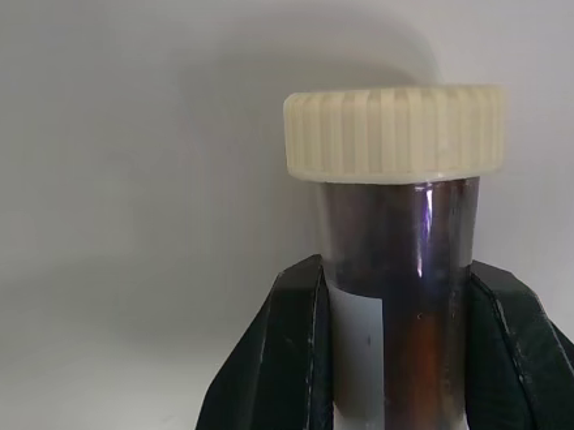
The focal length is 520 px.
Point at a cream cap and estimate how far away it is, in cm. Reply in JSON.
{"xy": [395, 134], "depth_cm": 6.8}
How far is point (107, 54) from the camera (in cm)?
9.4
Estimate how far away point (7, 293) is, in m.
0.107
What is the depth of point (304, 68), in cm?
9.6
